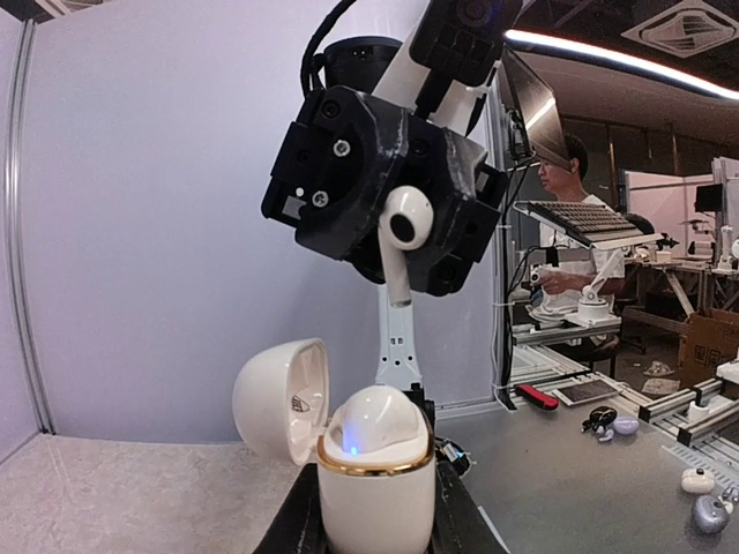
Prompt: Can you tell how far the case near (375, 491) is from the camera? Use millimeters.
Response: 63 millimeters

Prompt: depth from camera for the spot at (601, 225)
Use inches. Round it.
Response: 28 inches

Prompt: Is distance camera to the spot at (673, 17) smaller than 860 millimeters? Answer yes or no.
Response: no

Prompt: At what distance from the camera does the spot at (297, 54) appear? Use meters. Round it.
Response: 0.69 meters

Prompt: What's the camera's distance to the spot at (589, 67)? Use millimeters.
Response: 2914 millimeters

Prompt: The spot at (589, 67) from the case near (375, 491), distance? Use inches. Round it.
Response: 155 inches

